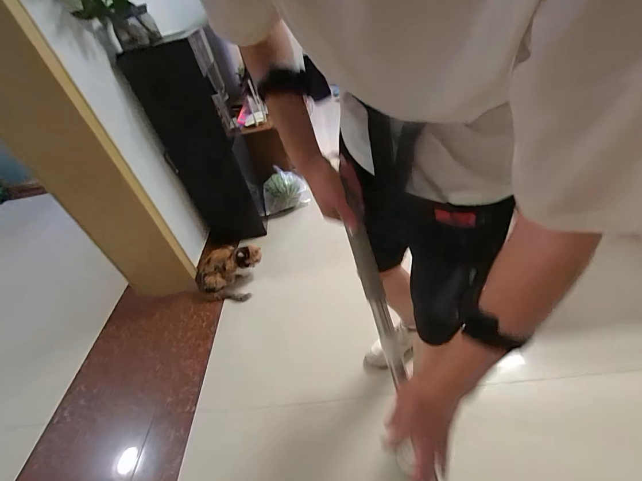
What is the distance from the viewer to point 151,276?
143.7 centimetres

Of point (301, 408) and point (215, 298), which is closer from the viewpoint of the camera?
point (301, 408)

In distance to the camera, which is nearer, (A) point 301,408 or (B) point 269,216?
(A) point 301,408

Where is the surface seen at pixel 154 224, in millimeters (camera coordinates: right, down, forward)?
(-696, -66, 1334)

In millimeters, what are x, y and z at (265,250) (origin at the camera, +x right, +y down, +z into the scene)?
(-294, 53, 1683)

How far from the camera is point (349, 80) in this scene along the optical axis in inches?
12.87

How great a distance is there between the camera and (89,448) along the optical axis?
1.08 meters

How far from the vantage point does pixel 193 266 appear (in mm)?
1477

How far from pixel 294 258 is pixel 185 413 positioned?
846 mm

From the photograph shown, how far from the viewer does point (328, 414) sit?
1194 mm

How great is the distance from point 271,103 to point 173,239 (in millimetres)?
1095

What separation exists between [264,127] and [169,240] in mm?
788

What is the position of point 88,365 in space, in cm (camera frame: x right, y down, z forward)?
(-92.0, 49.5, 126.8)

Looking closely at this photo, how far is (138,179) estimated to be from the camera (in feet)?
3.76

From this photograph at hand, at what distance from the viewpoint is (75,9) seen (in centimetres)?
91.1

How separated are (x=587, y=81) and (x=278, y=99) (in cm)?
35.8

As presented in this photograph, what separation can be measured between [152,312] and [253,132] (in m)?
1.02

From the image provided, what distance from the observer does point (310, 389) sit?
1.29 m

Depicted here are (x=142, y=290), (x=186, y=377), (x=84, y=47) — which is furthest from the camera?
(x=142, y=290)

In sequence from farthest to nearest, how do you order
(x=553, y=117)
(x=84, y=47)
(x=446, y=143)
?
(x=84, y=47), (x=446, y=143), (x=553, y=117)

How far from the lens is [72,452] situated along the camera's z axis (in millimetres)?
1048

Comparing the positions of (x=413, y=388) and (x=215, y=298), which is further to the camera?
(x=215, y=298)

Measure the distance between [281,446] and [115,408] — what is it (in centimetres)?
62.5
